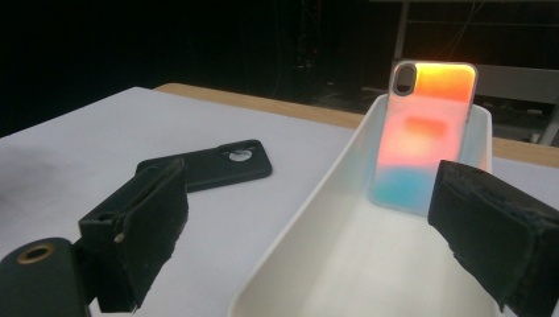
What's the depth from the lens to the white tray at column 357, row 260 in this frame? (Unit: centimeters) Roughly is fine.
24 cm.
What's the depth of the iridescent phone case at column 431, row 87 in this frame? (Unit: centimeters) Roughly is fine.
27 cm.
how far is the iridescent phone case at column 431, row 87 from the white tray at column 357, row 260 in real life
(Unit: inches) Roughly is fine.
7 in.
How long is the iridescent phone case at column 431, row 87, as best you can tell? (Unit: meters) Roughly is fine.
0.14 m.
